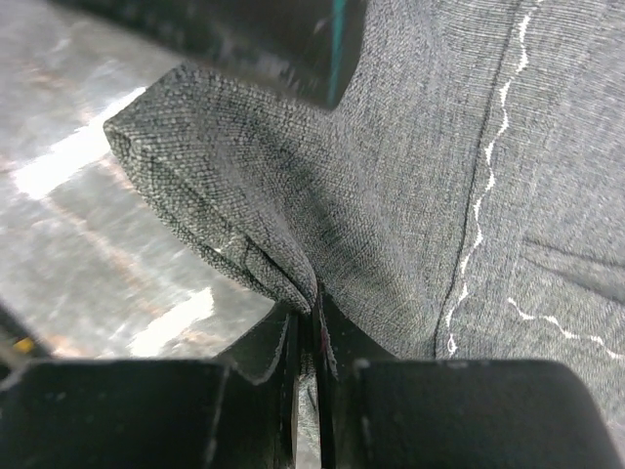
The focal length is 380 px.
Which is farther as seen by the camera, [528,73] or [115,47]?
[528,73]

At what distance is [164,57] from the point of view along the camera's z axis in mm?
130

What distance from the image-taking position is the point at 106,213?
0.140 metres

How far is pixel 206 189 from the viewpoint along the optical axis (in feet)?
0.311

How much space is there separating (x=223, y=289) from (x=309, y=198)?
0.055 meters

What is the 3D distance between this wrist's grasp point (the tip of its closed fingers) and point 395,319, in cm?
3.8

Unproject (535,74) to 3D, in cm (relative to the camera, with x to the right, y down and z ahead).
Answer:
(8.9, -6.4, 14.9)

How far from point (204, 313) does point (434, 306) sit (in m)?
0.094

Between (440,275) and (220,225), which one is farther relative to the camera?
(440,275)

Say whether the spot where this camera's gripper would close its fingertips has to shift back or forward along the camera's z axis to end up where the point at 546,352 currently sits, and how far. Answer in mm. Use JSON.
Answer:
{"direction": "forward", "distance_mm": 24}

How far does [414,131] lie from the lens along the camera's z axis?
0.465 ft

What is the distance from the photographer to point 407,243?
0.480ft

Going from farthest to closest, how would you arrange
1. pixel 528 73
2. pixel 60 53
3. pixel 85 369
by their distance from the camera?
pixel 528 73
pixel 60 53
pixel 85 369

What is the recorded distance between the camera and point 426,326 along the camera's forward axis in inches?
6.18

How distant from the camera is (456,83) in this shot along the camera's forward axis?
0.145 meters

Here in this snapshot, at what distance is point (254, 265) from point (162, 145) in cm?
4.0

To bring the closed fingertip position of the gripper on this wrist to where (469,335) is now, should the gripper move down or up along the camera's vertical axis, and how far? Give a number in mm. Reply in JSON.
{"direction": "down", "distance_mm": 22}

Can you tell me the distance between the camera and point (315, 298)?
12.0 cm

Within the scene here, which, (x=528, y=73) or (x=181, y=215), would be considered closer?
(x=181, y=215)

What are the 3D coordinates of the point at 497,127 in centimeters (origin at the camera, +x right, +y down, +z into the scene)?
(7.5, -4.3, 15.2)

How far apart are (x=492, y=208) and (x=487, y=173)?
0.015 m

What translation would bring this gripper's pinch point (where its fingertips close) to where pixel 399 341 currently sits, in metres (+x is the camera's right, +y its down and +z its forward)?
(0.038, 0.023, 0.007)

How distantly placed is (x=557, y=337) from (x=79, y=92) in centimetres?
21.9

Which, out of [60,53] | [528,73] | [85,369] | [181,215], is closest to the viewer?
[85,369]

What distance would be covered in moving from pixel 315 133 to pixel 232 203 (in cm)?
3.9

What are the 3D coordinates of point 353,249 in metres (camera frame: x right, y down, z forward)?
(0.015, 0.005, 0.137)

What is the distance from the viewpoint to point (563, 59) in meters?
0.150
